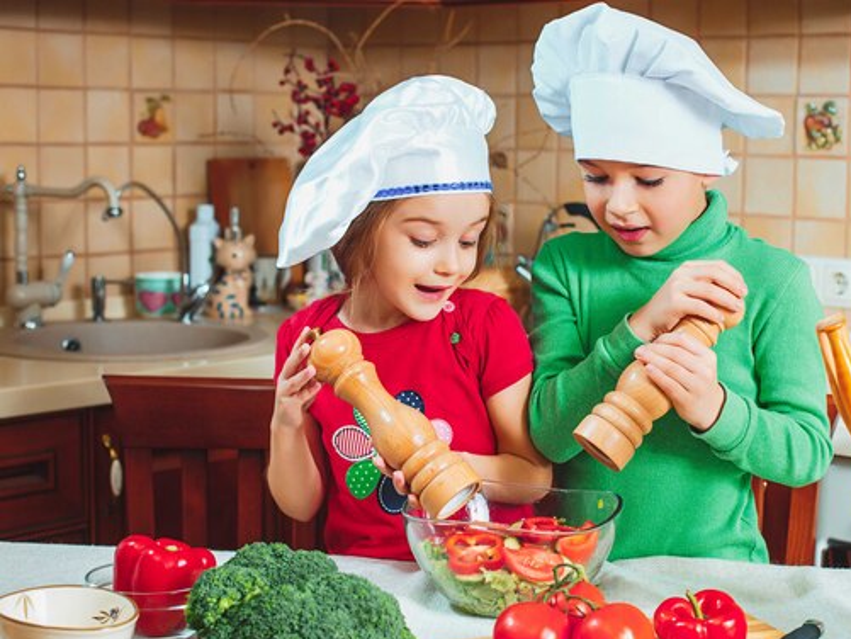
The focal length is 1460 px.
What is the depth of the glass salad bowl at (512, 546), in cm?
123.6
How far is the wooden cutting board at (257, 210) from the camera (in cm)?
297.9
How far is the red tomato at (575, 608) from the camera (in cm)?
117.0
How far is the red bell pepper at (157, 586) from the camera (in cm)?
123.3
